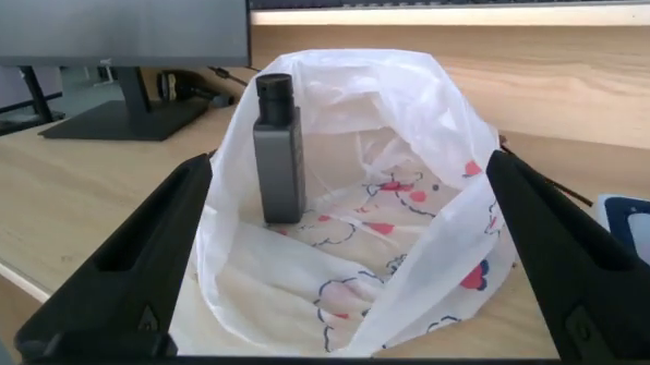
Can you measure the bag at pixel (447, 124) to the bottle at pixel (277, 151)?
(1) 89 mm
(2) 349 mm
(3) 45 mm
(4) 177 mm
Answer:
4
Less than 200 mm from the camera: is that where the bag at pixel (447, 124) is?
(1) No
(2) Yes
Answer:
1
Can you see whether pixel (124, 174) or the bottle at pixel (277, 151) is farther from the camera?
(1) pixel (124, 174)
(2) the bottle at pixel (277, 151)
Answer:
1
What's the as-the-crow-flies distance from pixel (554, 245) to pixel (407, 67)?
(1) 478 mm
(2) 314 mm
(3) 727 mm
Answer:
2
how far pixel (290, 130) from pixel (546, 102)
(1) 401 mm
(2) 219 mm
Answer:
1
